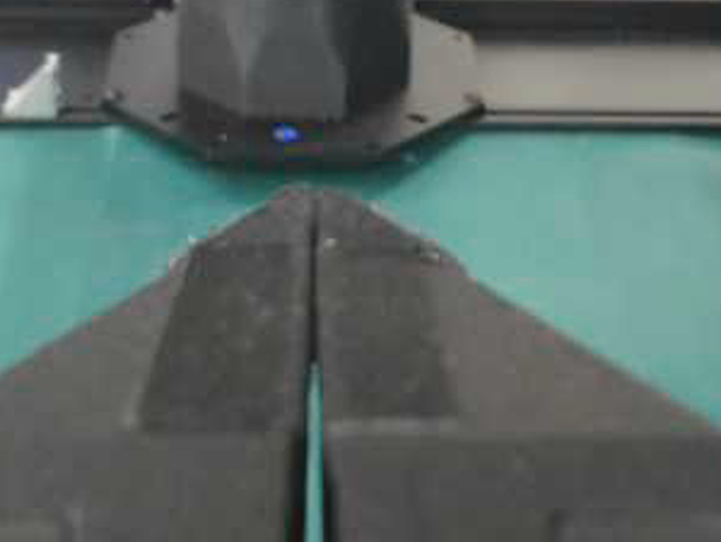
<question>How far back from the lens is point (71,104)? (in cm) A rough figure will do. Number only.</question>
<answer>82</answer>
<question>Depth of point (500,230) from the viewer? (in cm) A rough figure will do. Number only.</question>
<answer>73</answer>
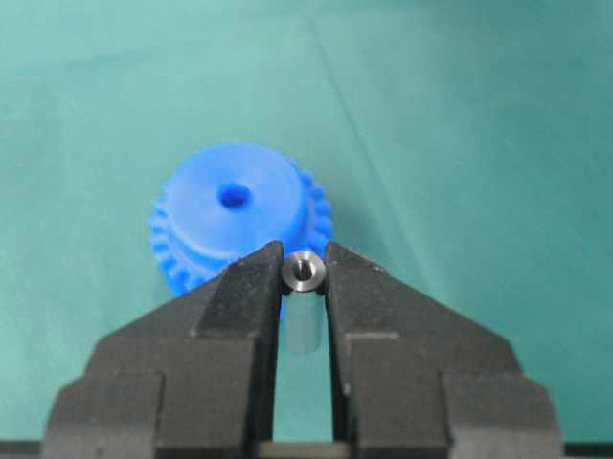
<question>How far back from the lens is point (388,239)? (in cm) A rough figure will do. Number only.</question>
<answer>30</answer>
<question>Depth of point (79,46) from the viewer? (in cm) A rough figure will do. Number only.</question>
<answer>39</answer>
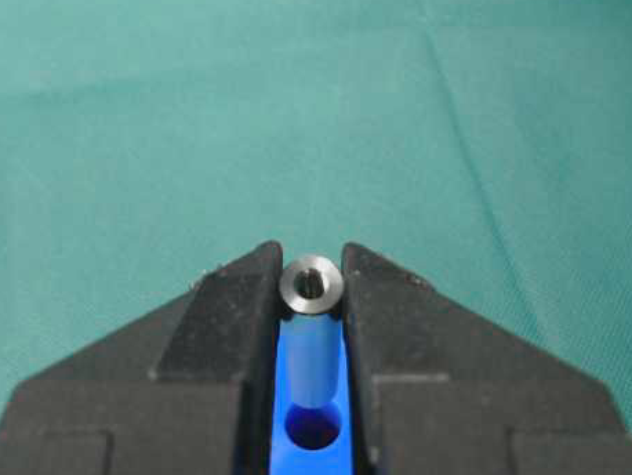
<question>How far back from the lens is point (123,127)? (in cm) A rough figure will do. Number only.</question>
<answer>32</answer>
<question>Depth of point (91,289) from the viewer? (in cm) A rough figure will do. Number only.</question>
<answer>29</answer>
